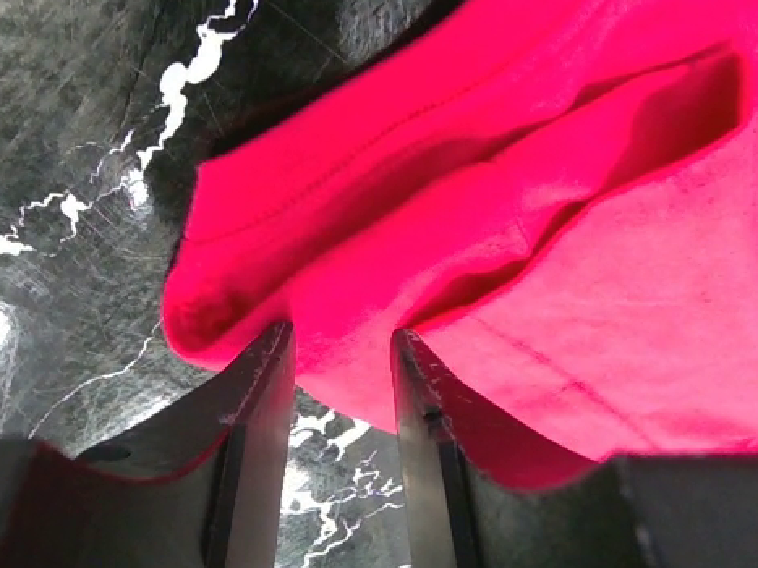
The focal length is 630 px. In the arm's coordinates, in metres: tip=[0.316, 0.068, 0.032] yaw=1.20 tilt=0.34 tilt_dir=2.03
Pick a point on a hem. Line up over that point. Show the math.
Hem: at (316, 290)
Spot straight below the gripper: (334, 319)
Gap right in the image ≈ -0.004 m
Gap up in the image ≈ 0.009 m
Image right, in the arm's axes = (cos(yaw), sin(yaw)) = (cos(1.20), sin(1.20)) = (0.362, 0.932)
Image up, in the arm's axes = (-sin(yaw), cos(yaw)) = (-0.932, 0.362)
Move = gap right × image right + gap up × image up = -0.004 × (0.362, 0.932) + 0.009 × (-0.932, 0.362) = (-0.010, 0.000) m
Goal = tip + move = (0.316, 0.068) + (-0.010, 0.000) = (0.306, 0.068) m
Length of the move = √((-0.010)² + 0.000²) = 0.010 m
Lined up to begin with (within 0.02 m)? 0.010 < 0.02, so yes
